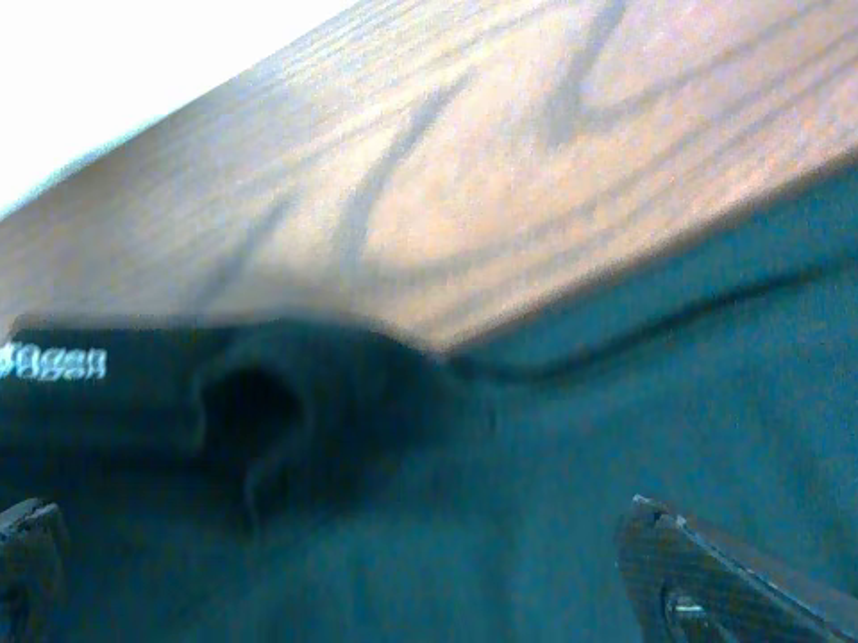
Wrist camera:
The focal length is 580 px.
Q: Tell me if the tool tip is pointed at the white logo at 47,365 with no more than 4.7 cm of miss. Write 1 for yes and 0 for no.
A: 0
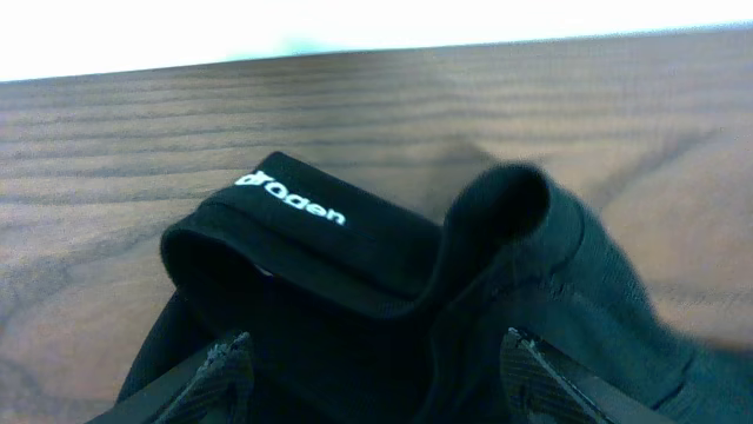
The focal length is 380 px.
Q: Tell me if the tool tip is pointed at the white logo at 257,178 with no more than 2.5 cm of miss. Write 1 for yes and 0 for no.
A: 0
